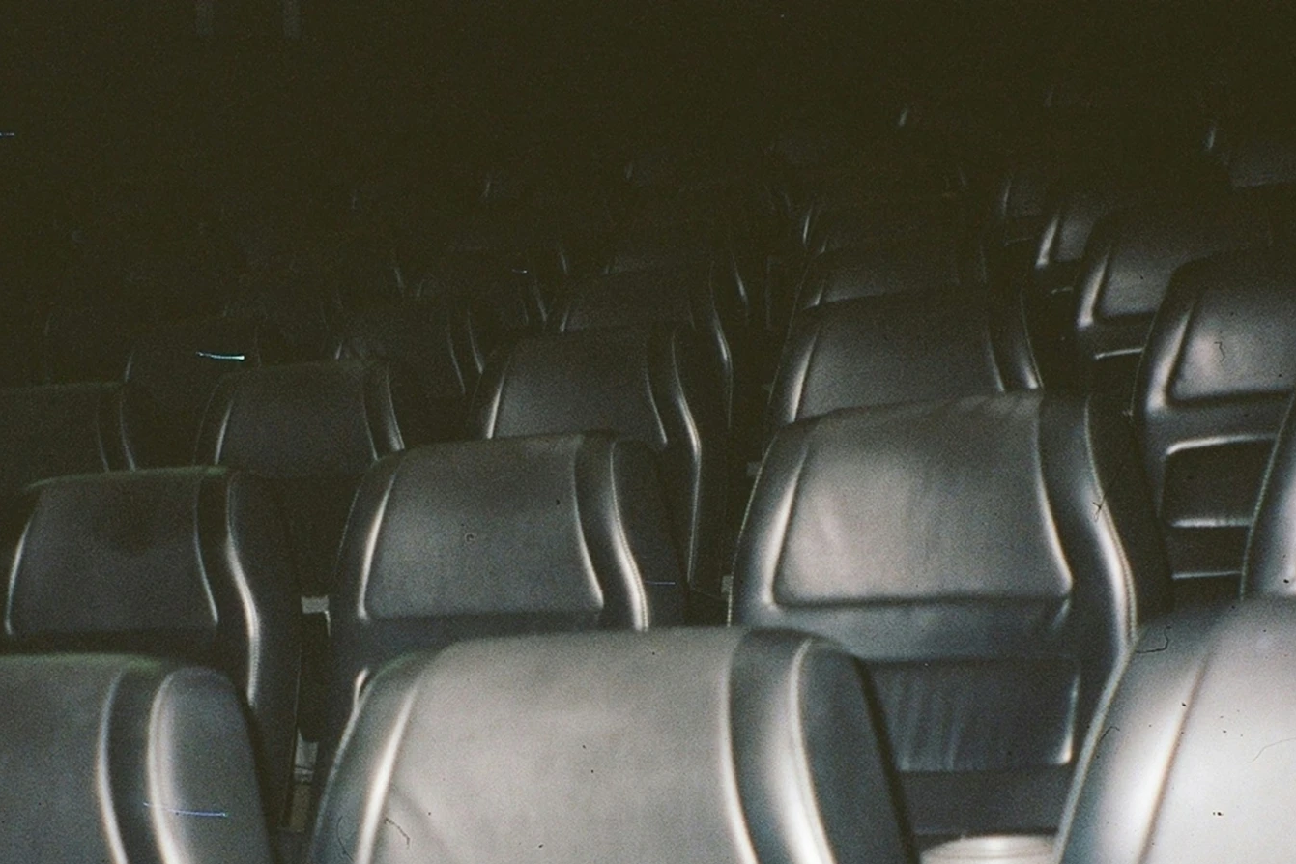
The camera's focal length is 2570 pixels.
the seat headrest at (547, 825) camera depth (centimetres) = 210.2
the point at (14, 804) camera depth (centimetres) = 236.8
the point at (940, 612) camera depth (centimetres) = 300.6
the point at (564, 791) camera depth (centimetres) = 209.9
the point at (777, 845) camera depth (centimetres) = 197.7
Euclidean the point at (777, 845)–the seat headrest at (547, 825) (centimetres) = 21.5
